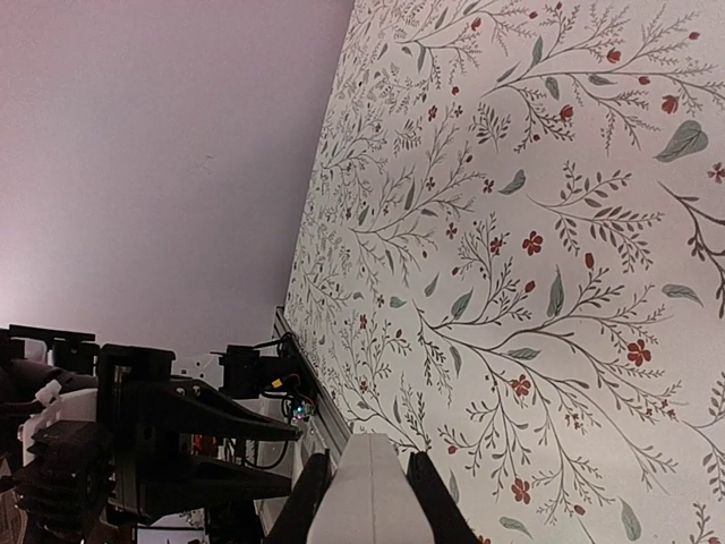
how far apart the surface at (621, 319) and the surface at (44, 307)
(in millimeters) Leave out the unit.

929

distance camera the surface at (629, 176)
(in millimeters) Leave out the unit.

180

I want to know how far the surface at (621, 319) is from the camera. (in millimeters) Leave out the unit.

179

